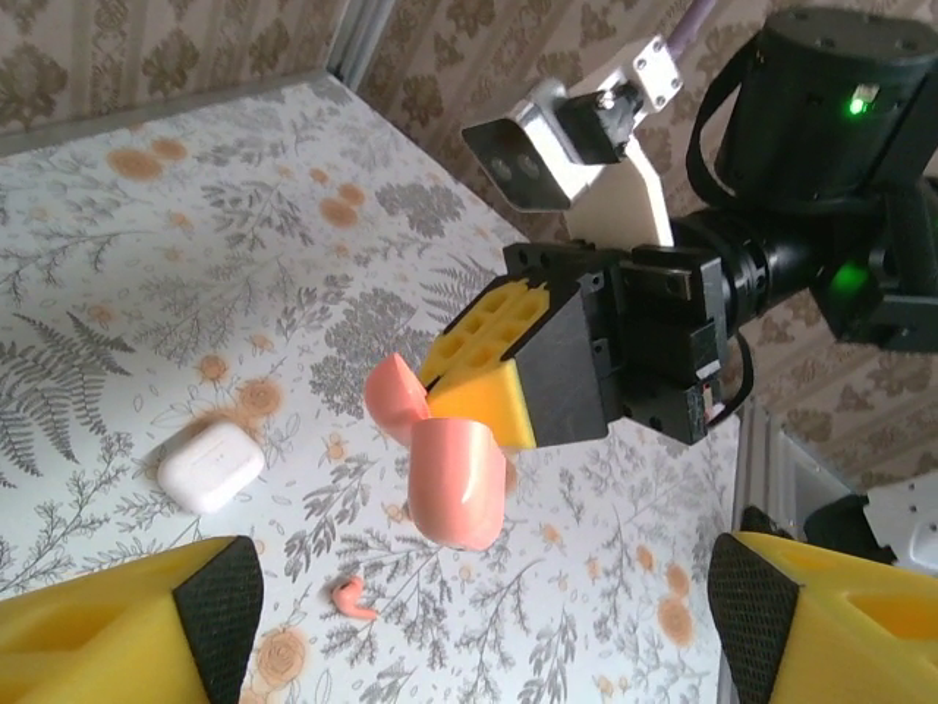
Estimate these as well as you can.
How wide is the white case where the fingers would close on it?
Around 5.5 cm

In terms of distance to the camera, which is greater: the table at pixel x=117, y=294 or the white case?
The table

